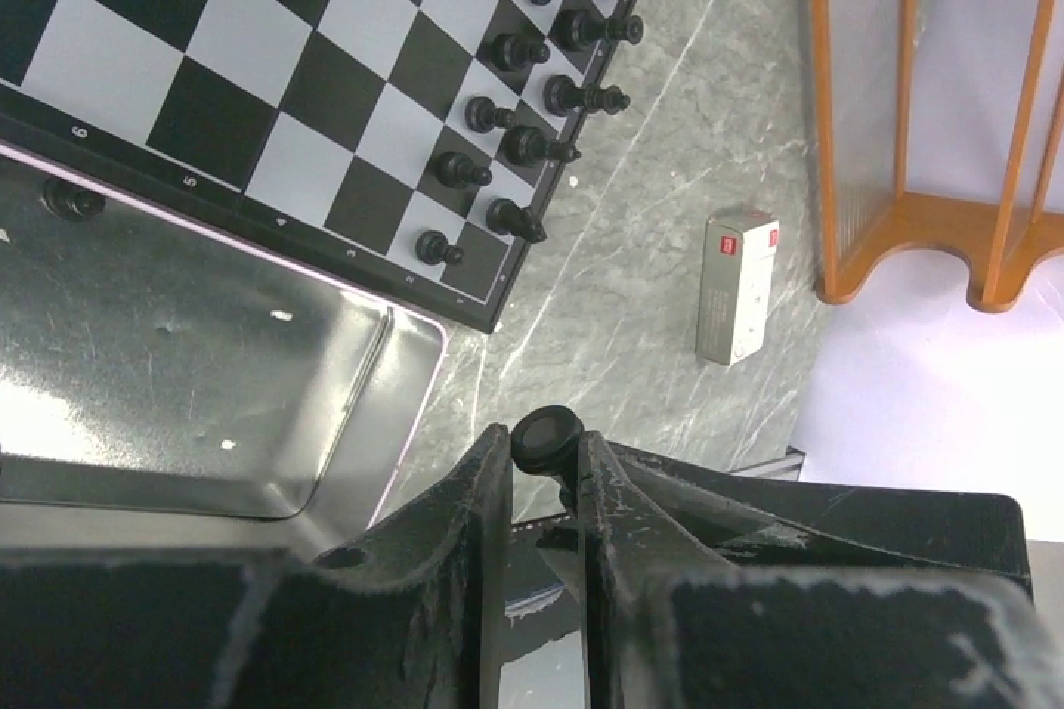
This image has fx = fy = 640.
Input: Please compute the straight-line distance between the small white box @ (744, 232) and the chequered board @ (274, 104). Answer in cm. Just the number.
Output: 33.6
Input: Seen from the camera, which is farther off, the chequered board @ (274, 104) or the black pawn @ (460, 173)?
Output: black pawn
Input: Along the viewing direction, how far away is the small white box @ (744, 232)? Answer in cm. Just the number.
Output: 46.8
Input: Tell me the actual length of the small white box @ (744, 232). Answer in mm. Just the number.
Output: 121
